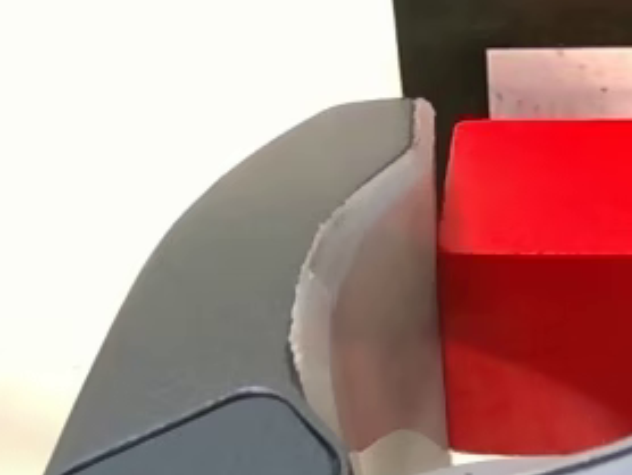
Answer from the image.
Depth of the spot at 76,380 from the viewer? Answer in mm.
267mm.

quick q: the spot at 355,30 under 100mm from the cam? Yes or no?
No.

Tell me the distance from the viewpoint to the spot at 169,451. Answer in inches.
2.9in.

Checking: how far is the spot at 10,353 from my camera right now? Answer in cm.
26.6cm.

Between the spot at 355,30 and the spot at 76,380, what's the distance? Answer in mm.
143mm.

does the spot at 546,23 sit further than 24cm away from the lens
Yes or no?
No.

